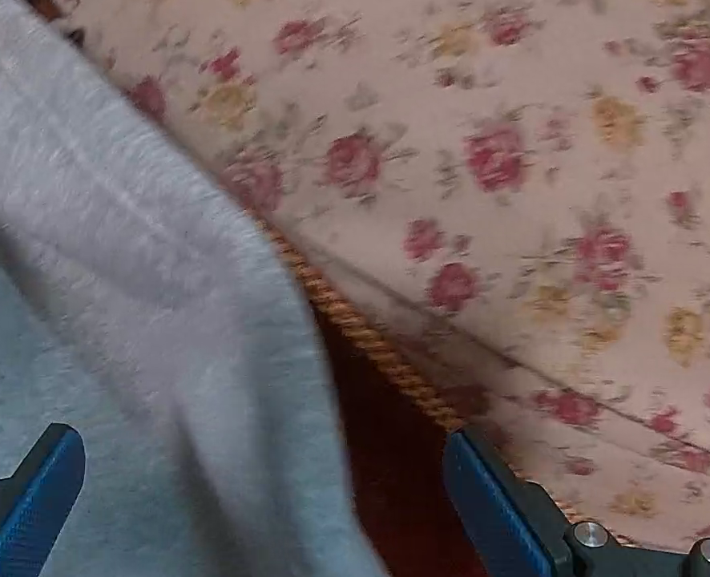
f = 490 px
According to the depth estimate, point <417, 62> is 18.8 cm from the camera.
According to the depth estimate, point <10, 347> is 13.4 cm from the camera.
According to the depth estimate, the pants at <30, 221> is 15.0 cm from the camera.
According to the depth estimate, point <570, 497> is 22.8 cm from the camera.
